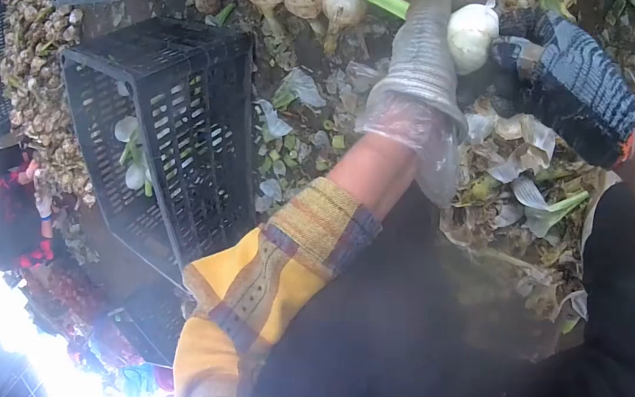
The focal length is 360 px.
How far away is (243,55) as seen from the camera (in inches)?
21.70

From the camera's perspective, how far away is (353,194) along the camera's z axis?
0.248 meters

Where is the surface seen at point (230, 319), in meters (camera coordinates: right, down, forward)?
(-0.060, 0.079, 0.228)

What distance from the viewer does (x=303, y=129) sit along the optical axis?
598 millimetres

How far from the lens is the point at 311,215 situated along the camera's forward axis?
248 millimetres

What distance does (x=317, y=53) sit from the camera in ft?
1.649

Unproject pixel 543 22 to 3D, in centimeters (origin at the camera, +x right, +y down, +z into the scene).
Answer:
(15.1, -12.5, 19.4)

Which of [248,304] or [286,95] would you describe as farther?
[286,95]

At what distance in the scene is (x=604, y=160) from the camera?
178 mm

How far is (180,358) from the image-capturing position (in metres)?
0.229

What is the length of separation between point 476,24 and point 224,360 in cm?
27.7

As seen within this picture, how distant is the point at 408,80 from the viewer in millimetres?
223

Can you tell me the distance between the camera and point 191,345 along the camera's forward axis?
230 millimetres

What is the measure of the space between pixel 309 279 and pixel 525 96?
204mm

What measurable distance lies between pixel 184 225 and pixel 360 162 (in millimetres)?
424

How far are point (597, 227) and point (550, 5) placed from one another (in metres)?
0.247

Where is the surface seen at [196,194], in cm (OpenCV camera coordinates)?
(-20.7, -0.6, 59.2)

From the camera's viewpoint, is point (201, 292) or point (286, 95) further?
point (286, 95)

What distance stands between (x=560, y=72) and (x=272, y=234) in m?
0.216

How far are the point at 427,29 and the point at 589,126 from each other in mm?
120
